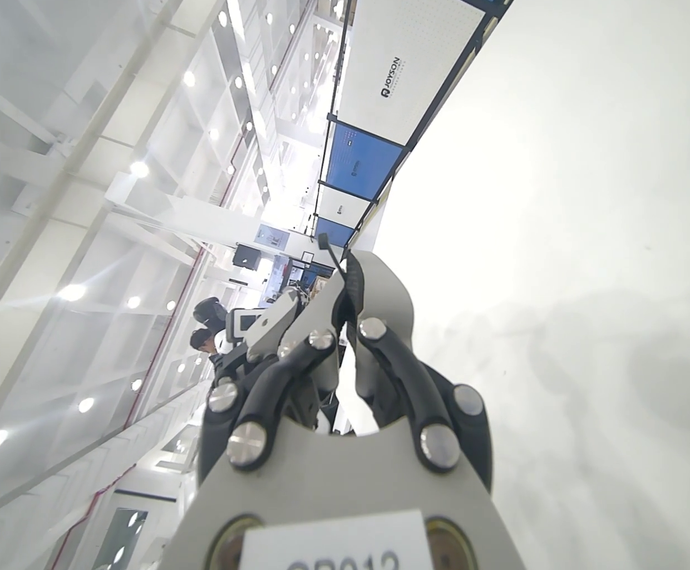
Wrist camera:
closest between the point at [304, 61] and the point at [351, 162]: the point at [351, 162]
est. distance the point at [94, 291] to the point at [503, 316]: 21ft
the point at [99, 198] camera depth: 13ft
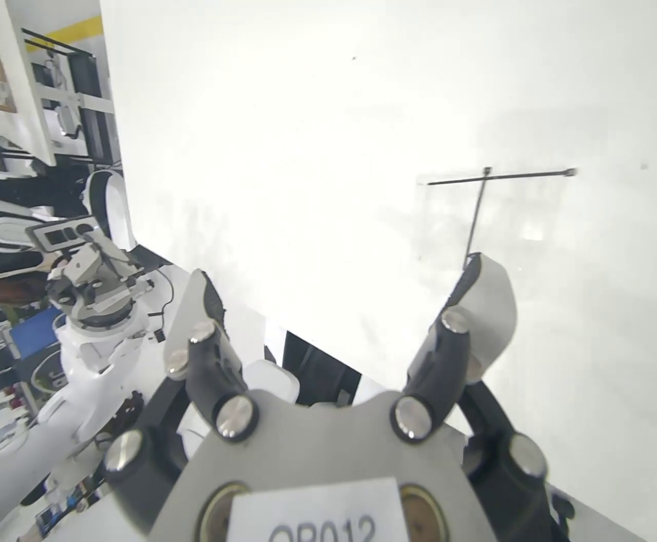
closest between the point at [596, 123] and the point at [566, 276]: the point at [596, 123]
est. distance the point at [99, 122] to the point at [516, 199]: 9ft
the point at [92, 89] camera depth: 6ft
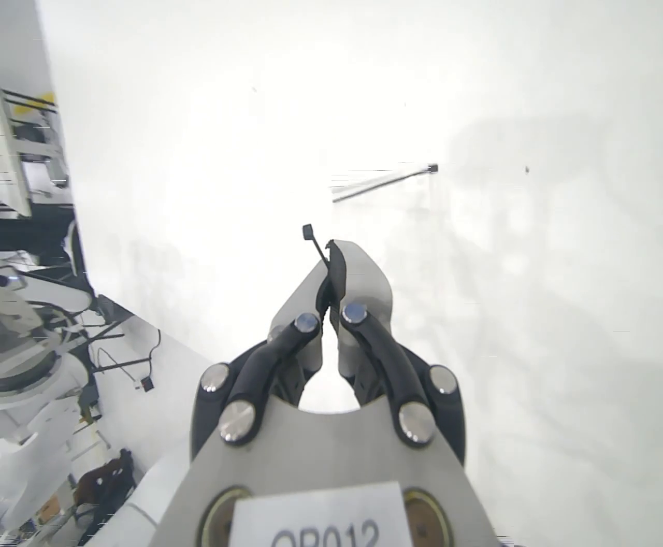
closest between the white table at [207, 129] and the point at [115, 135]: the white table at [207, 129]
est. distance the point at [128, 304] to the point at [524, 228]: 2ft
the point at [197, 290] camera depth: 1ft
